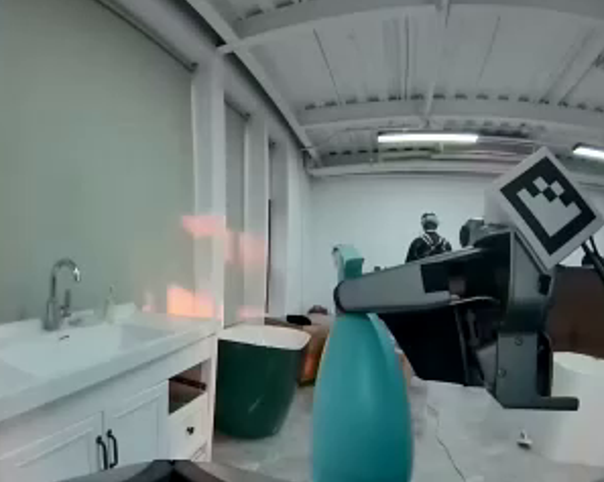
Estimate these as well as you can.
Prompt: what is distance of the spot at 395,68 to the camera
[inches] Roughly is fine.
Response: 133

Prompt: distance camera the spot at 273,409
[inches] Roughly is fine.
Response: 64

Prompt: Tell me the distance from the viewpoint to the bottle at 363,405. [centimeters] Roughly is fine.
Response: 21

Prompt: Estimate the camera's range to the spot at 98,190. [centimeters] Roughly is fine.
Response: 130

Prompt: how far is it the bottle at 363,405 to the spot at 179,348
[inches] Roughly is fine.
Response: 34

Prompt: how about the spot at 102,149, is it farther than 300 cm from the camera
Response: No.

